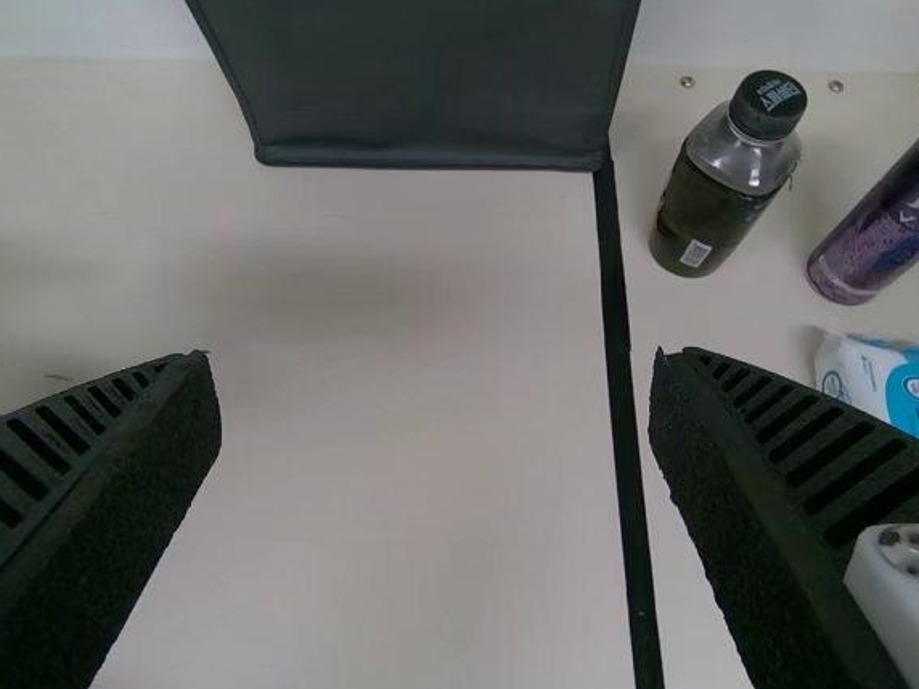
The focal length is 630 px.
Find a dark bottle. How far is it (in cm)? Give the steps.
Pixel: (728, 183)
Edge pixels: (684, 139), (768, 203)
Apparent size = √((768 - 684)² + (203 - 139)²) = 106 px
Physical size ≈ 6.9 cm
Depth = focal length × physical size / apparent size = 630 × 6.9 / 106 = 41.0 cm
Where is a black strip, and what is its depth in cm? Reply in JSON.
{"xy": [622, 378], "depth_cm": 46.5}
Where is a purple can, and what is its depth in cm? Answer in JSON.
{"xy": [905, 216], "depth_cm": 39.8}
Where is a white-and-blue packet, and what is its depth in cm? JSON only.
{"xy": [897, 394], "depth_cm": 40.3}
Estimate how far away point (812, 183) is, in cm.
54.2
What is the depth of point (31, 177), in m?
0.54
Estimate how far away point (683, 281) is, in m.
0.50
